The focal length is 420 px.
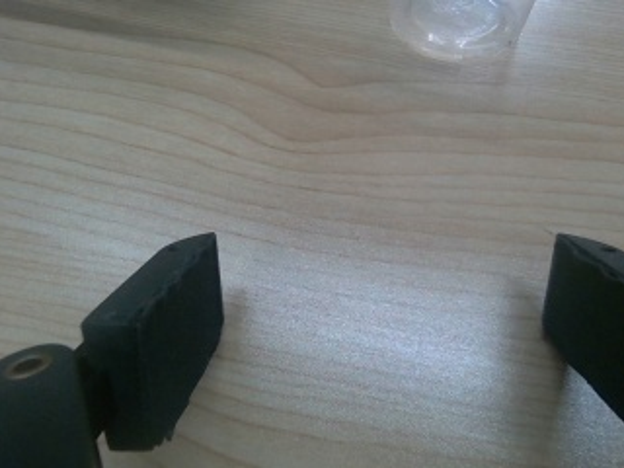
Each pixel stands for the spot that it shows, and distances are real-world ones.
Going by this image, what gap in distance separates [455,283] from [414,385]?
0.090 ft

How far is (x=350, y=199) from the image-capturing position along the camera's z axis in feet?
0.391

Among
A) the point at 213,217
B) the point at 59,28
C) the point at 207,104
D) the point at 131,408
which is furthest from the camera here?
the point at 59,28

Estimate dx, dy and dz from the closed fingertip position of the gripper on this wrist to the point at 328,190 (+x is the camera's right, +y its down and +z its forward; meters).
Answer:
(-0.013, -0.021, 0.010)

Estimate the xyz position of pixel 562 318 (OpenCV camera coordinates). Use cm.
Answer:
(5.0, 1.7, 8.1)

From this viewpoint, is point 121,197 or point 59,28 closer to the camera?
point 121,197

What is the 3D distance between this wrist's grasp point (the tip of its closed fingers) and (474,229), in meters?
0.028

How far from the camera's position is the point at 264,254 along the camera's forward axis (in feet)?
0.371

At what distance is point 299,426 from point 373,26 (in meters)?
0.136

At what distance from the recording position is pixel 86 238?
0.120 meters

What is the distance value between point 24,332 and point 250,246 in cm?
5.8

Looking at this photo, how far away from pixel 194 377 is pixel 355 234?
54 mm

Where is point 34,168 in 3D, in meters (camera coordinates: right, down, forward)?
(-0.083, -0.020, 0.133)

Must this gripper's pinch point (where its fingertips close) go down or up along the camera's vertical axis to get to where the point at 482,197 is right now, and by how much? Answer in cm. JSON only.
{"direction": "up", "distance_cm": 1.9}

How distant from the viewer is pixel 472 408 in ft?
0.297

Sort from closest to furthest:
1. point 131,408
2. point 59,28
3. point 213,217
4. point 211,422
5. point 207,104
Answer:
1. point 131,408
2. point 211,422
3. point 213,217
4. point 207,104
5. point 59,28

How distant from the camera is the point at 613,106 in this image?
12.8 cm

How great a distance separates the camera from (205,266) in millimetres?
86

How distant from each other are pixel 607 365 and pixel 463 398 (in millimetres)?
32

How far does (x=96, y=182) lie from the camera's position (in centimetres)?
12.9

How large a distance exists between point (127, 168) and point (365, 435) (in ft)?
0.328

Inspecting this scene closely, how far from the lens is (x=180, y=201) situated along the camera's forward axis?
0.123 metres

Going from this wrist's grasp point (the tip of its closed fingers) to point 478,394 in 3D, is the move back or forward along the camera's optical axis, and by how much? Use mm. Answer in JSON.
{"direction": "back", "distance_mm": 19}

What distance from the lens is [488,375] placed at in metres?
0.094

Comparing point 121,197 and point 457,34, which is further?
point 457,34

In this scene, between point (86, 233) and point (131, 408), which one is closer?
point (131, 408)

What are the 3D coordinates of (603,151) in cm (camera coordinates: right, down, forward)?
(8.8, -2.5, 12.0)
